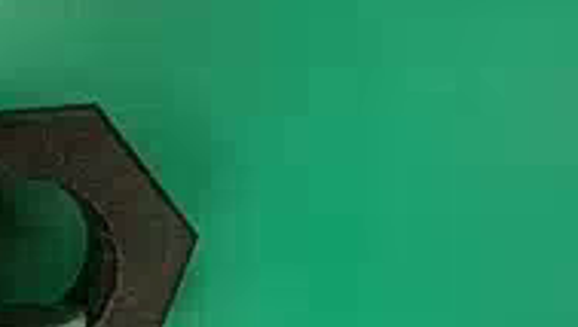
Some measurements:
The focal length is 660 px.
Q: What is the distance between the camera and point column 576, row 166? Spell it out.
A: Thirty-five centimetres
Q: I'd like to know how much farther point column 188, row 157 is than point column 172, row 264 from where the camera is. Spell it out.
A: Five centimetres
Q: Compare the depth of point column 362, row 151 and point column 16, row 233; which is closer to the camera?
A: Point column 16, row 233
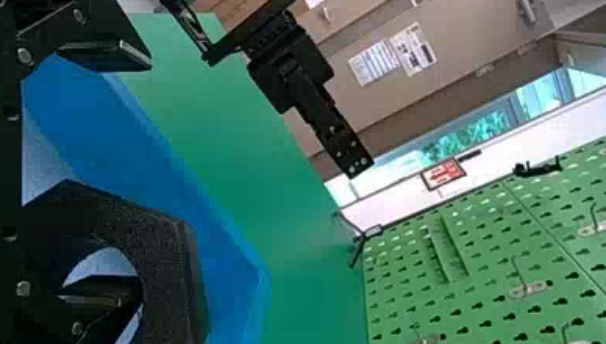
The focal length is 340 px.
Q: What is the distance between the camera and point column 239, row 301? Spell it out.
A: Thirty-seven centimetres
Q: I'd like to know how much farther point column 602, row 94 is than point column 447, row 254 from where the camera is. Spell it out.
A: Thirty-six centimetres
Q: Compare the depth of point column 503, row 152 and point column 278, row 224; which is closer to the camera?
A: Point column 278, row 224
